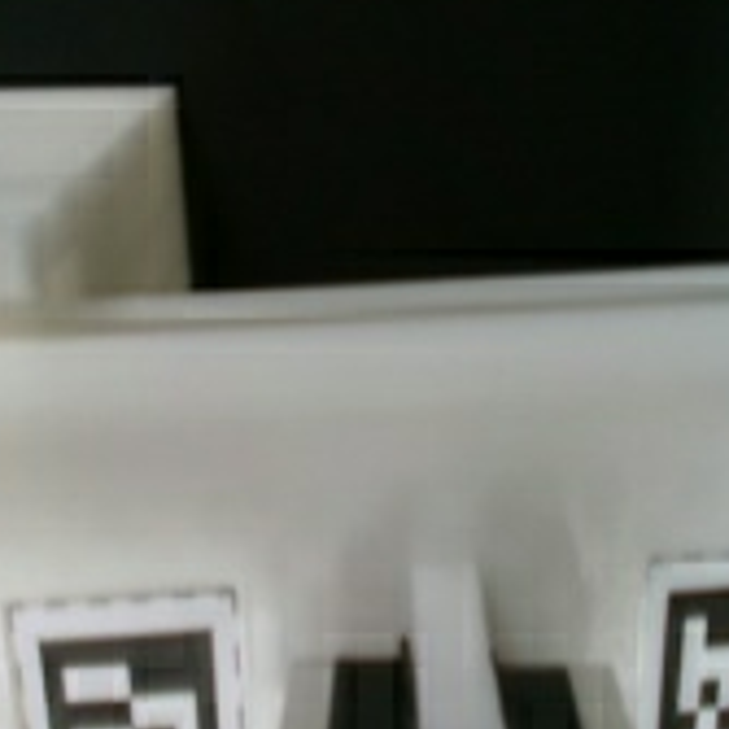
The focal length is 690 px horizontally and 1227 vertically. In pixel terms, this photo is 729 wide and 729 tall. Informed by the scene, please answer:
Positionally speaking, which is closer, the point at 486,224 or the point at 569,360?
the point at 569,360

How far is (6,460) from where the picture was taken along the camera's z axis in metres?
0.110

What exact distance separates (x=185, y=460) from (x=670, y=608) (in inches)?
3.22

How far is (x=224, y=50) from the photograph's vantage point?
0.126 meters

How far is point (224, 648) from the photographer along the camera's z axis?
117mm

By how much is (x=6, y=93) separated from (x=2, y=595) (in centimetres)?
5.1

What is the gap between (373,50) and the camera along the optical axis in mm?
125

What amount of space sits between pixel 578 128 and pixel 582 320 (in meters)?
0.030

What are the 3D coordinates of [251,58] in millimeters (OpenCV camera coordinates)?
(-21, -31, 126)

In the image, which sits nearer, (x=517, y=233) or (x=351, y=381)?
(x=351, y=381)

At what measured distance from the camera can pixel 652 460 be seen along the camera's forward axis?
0.362ft

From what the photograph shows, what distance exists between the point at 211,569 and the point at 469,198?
60mm

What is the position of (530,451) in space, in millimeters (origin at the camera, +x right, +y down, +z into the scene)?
(27, 8, 110)

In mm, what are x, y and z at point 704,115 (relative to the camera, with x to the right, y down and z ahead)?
(63, -26, 125)

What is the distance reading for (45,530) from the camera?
0.368 ft

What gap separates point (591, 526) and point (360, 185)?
0.054m

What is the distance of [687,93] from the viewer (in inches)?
4.90

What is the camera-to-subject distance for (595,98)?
125 millimetres

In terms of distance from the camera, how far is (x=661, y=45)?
0.404ft

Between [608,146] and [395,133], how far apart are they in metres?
0.040
